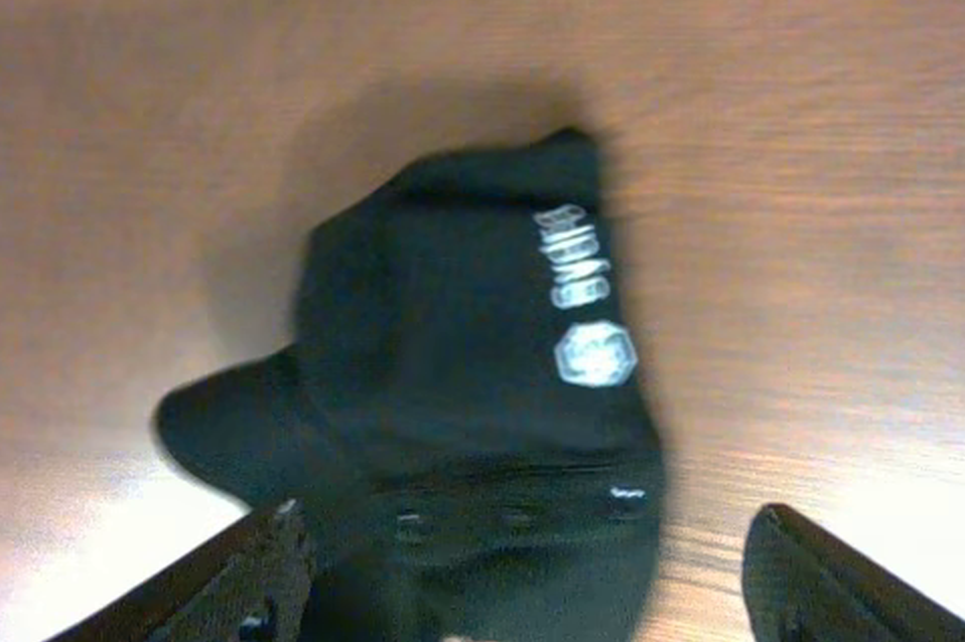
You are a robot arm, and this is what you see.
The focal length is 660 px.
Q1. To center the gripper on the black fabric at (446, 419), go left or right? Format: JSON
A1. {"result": "left"}

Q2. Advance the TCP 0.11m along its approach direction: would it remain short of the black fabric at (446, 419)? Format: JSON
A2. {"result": true}

